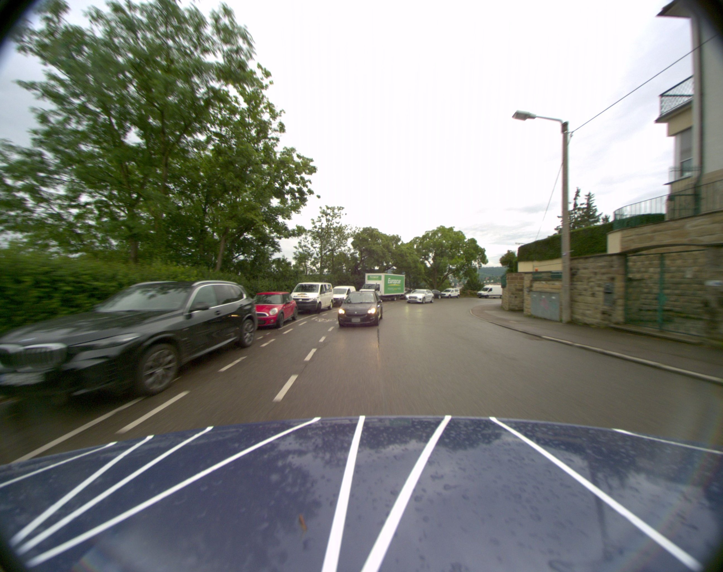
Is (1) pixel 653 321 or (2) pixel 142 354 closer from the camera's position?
(2) pixel 142 354

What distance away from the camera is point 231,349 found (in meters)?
6.34

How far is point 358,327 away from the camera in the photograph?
10.00 m

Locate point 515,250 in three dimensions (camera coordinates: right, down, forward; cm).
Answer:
(1736, -437, 2882)

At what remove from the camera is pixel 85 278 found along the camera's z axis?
6420mm

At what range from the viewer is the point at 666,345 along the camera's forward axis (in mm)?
6648

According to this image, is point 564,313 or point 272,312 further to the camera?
point 564,313

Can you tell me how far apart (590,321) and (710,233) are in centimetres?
438

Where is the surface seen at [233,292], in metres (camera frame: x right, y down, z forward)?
(-3.39, 0.09, 6.63)

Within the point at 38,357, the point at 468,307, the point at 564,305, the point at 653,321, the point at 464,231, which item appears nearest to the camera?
the point at 38,357

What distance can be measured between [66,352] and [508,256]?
104ft

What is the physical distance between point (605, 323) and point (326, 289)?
45.8ft

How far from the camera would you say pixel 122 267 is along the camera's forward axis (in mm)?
8468

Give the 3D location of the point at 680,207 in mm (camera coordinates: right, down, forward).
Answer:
(13692, -3487, 10942)

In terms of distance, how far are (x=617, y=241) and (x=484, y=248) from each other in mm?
39805

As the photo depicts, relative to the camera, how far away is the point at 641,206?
34.2ft

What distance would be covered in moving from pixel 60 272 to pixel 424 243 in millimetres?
43644

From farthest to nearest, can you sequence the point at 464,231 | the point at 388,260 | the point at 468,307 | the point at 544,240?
the point at 464,231, the point at 388,260, the point at 468,307, the point at 544,240

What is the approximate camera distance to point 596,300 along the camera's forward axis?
910 centimetres

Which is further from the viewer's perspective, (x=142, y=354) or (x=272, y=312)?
(x=272, y=312)

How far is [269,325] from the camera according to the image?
31.2 ft

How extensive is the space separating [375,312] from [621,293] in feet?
27.4

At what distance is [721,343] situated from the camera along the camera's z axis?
18.8 ft
